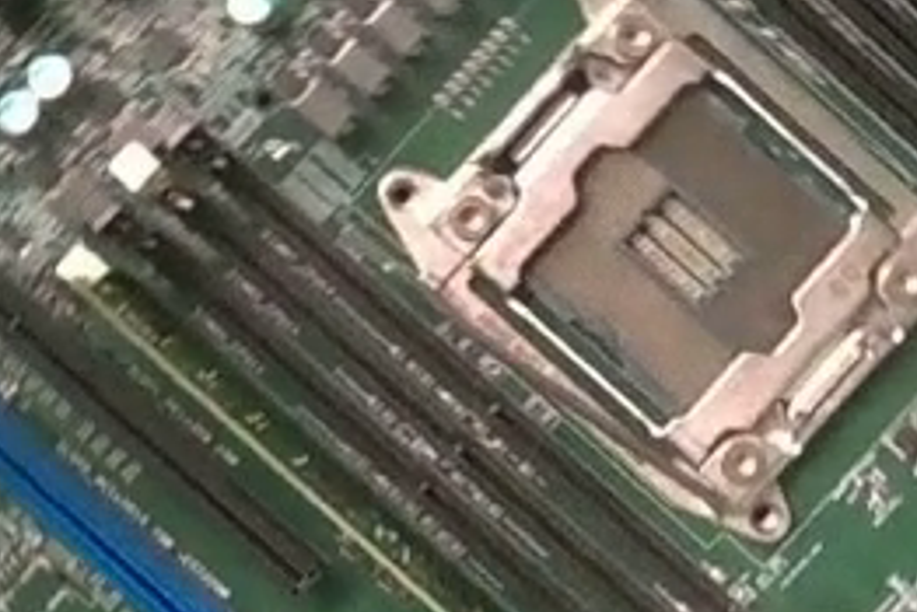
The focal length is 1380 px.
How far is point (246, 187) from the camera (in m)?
0.264
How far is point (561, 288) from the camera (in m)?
0.265
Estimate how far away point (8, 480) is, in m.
0.261
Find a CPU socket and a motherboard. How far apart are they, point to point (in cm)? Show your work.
CPU socket: pixel (673, 232), depth ≈ 26.6 cm
Motherboard: pixel (484, 180), depth ≈ 26.4 cm
Gap in the image plane ≈ 3.8 cm
Depth gap = 26.6 - 26.4 = 0.2 cm
Straight-line distance = sqrt(gap in the image plane^2 + depth gap^2) = sqrt(3.8^2 + 0.2^2) = 3.8 cm
